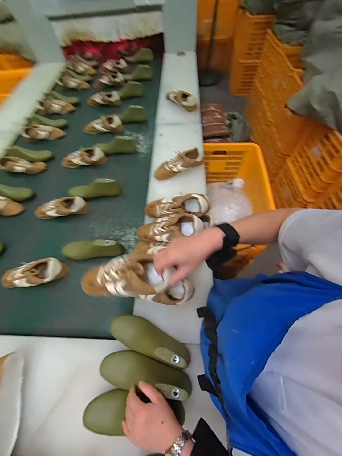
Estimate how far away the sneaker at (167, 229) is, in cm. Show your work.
Opposite edges: (139, 238), (201, 219)
True span parallel to the image plane ≈ 20.8 cm
Span in pixels = √((201 - 139)² + (238 - 219)²) = 65 px
Focal length ≈ 180 px
Depth = focal length × true span / span in pixels = 180 × 20.8 / 65 = 57.6 cm
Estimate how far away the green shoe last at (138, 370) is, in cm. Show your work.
Opposite edges: (100, 364), (192, 388)
True span parallel to the image plane ≈ 23.1 cm
Span in pixels = √((192 - 100)² + (388 - 364)²) = 95 px
Depth = focal length × true span / span in pixels = 180 × 23.1 / 95 = 43.8 cm
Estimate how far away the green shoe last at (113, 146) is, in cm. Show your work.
Opposite edges: (94, 146), (135, 143)
True span parallel to the image plane ≈ 21.0 cm
Span in pixels = √((135 - 94)² + (146 - 143)²) = 41 px
Depth = focal length × true span / span in pixels = 180 × 21.0 / 41 = 92.2 cm
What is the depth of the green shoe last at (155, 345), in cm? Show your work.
Opposite edges: (114, 318), (187, 367)
True span parallel to the image plane ≈ 22.5 cm
Span in pixels = √((187 - 114)² + (367 - 318)²) = 88 px
Depth = focal length × true span / span in pixels = 180 × 22.5 / 88 = 46.0 cm
